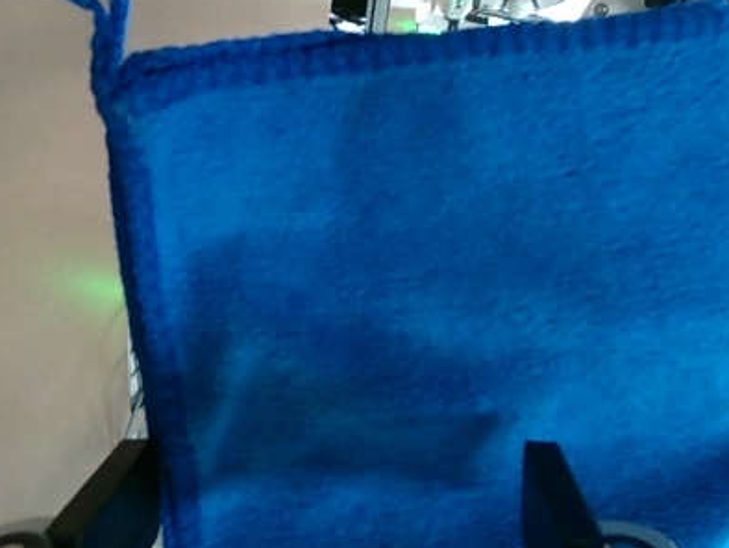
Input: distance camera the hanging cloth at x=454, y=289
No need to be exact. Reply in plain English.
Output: It's about 6 inches away.
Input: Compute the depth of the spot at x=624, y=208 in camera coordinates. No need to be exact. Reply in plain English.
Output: Looks like 6 inches.
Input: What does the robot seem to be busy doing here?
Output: It seems to be handling a piece of fabric, perhaps holding it up or moving it.
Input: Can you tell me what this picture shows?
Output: A blue cloth with a stitched border fills most of the view, with dark gripper fingers at the bottom, a beige surface on the left and some bright equipment along the top.
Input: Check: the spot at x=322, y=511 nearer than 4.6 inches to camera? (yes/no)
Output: no
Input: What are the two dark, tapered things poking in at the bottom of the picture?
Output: They look like the fingers of the gripper that carries the camera.
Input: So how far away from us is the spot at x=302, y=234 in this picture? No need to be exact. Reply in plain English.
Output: That's 6 inches.
